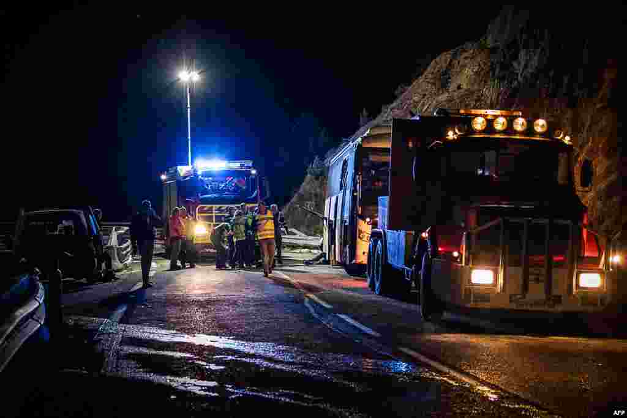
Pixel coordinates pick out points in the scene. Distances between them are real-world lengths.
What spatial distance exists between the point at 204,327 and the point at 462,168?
450 centimetres

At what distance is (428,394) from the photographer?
6.05 m

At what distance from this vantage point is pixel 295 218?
4822cm

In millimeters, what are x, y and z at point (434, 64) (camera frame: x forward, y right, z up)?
(39469, 6337, 7572)

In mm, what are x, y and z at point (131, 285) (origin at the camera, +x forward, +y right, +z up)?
(16172, -3898, -1643)

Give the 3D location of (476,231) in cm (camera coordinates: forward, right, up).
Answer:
(937, 203, -28)

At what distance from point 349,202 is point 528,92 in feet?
40.5

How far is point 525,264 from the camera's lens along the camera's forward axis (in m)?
9.38

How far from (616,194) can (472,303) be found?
12.5m

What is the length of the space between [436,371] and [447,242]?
11.0 feet

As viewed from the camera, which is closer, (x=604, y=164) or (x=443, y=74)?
(x=604, y=164)

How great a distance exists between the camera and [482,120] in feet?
36.7

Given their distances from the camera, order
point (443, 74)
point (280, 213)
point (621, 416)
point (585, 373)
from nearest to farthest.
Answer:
point (621, 416) → point (585, 373) → point (280, 213) → point (443, 74)

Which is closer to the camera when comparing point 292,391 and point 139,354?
point 292,391

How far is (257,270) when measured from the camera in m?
20.9

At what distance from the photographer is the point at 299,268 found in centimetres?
2259

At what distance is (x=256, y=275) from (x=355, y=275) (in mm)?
2837

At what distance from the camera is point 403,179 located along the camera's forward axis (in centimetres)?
1208

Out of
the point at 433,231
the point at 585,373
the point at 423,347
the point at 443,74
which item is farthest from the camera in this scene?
the point at 443,74

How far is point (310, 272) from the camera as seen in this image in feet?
68.1

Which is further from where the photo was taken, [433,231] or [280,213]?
[280,213]

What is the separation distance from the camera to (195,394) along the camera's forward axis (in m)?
5.92

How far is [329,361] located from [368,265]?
28.8 feet
